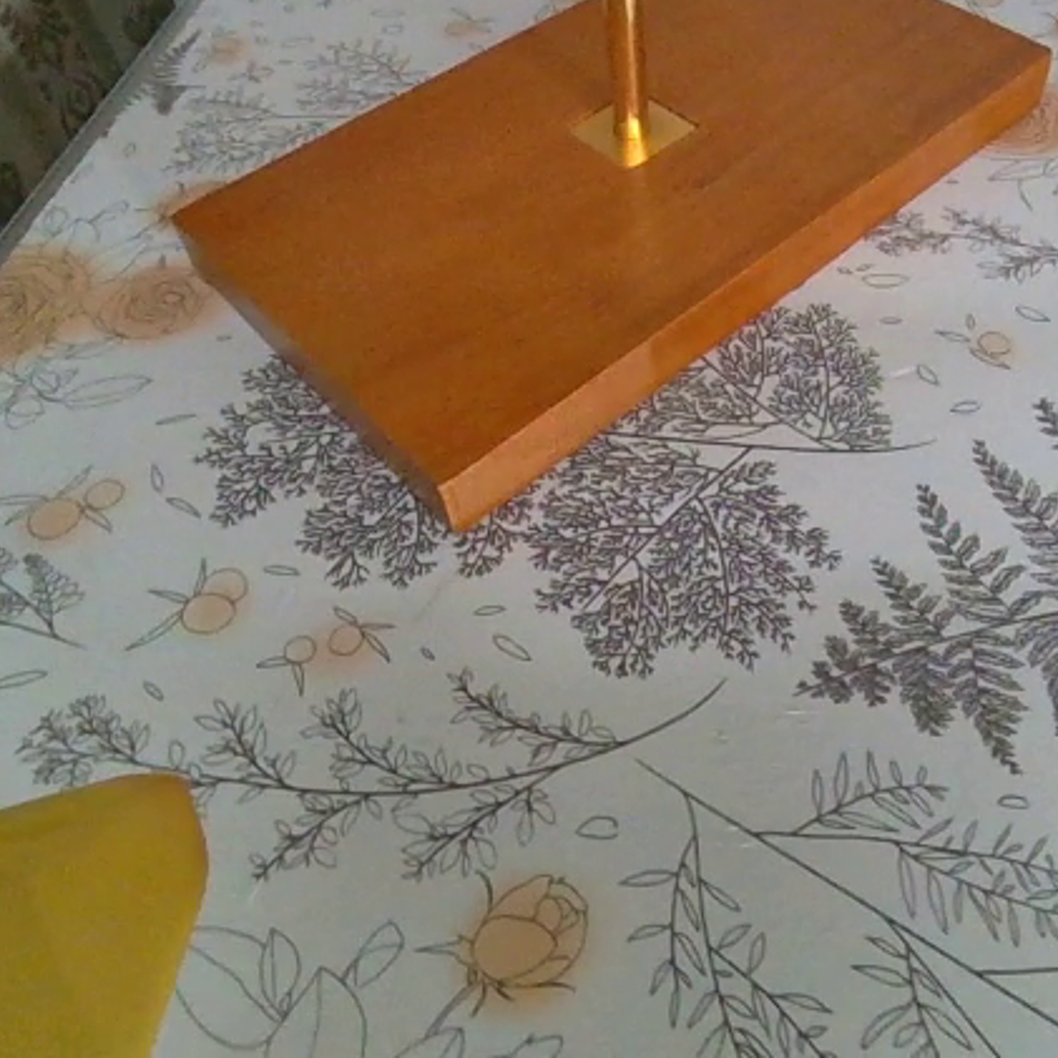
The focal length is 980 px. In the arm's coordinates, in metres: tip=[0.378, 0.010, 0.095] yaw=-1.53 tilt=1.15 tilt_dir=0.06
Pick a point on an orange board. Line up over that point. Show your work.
Orange board: at (611, 182)
Spot straight below the gripper: (702, 989)
Error right in the picture ≈ -0.018 m
Error up in the picture ≈ 0.178 m
Picture right, in the arm's axes = (cos(yaw), sin(yaw)) = (cos(-1.53), sin(-1.53)) = (0.041, -0.999)
Picture up, in the arm's axes = (-sin(yaw), cos(yaw)) = (0.999, 0.041)
Move = error right × picture right + error up × picture up = -0.018 × (0.041, -0.999) + 0.178 × (0.999, 0.041) = (0.177, 0.025) m
New position = tip + move = (0.378, 0.010) + (0.177, 0.025) = (0.555, 0.035) m
Distance to move = √(0.177² + 0.025²) = 0.179 m
Lined up before the move (within 0.02 m)? 0.179 ≥ 0.02, so no
